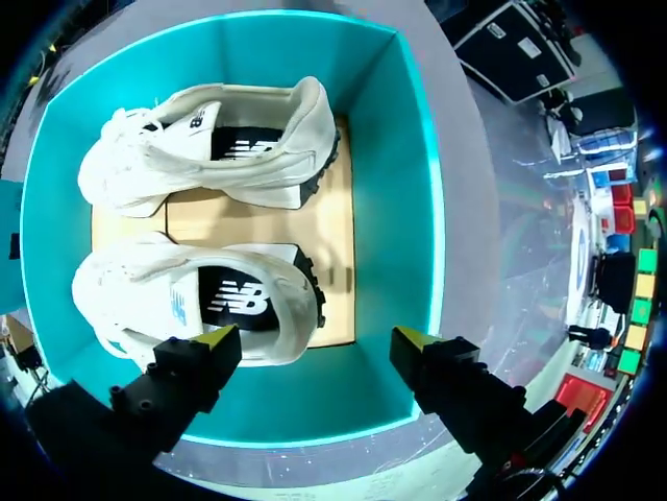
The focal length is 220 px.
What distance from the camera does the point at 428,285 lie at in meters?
0.12

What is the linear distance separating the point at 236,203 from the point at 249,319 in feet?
0.39

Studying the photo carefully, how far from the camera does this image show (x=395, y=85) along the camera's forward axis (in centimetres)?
12.3

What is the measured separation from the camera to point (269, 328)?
0.18 meters

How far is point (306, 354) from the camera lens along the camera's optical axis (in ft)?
0.73

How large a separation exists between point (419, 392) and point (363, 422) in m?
0.08

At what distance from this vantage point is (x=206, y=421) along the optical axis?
10.7 cm

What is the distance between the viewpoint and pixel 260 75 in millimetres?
148

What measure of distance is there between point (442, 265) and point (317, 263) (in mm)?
143

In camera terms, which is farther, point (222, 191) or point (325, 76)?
point (222, 191)

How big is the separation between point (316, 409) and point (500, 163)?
489 millimetres

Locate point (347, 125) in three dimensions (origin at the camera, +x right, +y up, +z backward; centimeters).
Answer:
(2.6, 14.6, -23.1)

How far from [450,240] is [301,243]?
0.21 meters

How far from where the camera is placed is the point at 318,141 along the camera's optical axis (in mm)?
128

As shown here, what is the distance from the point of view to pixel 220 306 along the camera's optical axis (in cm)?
17.3

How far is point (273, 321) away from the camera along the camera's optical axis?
0.594 feet

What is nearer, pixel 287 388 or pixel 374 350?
pixel 287 388

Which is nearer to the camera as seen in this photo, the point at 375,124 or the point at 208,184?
the point at 208,184

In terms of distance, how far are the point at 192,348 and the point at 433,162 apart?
0.477ft

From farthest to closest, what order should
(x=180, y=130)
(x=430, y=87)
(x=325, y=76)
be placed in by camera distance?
(x=430, y=87), (x=325, y=76), (x=180, y=130)

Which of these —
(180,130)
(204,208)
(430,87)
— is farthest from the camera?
(430,87)

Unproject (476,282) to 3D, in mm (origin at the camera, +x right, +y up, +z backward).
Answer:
(247, -53, -298)

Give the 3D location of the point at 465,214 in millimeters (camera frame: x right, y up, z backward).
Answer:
(212, 54, -285)
